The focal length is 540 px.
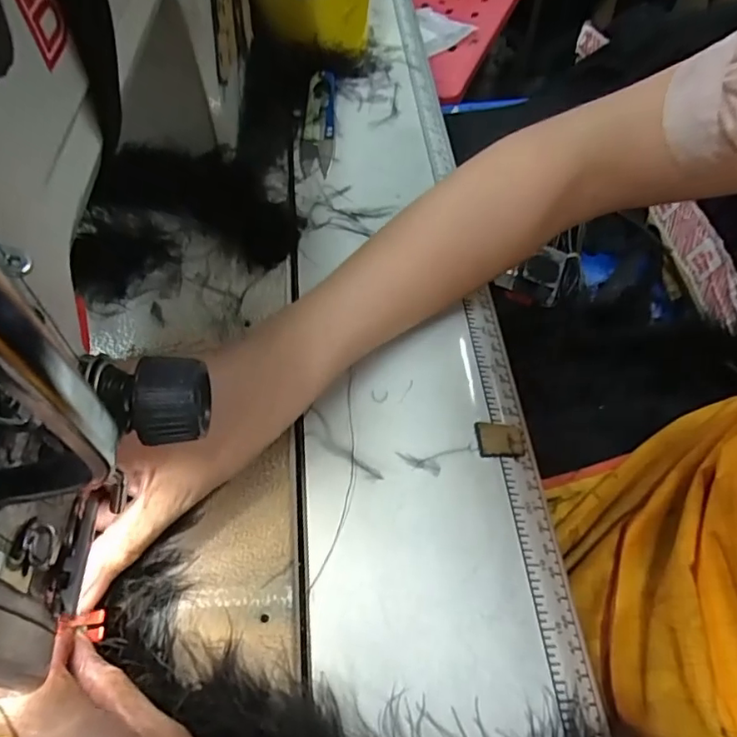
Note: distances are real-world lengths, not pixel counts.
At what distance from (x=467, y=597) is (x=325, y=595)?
59mm

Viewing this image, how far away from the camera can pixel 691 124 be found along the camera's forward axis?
24.1 cm

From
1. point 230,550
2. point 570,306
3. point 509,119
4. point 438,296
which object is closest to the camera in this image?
point 230,550

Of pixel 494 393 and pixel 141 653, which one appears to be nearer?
pixel 141 653

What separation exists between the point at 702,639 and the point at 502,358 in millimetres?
188

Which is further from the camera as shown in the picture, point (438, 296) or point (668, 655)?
point (668, 655)

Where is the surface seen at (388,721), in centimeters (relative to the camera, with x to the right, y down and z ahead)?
(0.7, 13.2, 20.1)

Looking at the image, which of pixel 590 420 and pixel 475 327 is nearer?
pixel 475 327

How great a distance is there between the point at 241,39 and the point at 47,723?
364 mm

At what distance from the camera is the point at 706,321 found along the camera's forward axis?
63.6cm

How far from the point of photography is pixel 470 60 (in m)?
0.96

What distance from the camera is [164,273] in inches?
12.16

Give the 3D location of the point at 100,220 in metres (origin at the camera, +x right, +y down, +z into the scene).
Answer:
(-0.162, -0.090, 0.324)

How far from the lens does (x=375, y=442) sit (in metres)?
0.26

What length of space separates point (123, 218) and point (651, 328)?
0.57 m

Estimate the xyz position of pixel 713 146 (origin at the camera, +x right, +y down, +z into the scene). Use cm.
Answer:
(14.4, -9.3, 23.8)

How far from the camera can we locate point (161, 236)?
32.4 cm

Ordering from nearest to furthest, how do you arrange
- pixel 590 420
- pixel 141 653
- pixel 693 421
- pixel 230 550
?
pixel 141 653 < pixel 230 550 < pixel 693 421 < pixel 590 420

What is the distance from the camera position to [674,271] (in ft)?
2.30

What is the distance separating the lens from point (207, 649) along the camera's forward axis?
21.0cm

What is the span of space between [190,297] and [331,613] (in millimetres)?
183

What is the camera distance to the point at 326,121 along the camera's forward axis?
1.261 ft

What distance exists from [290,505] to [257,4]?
339 millimetres
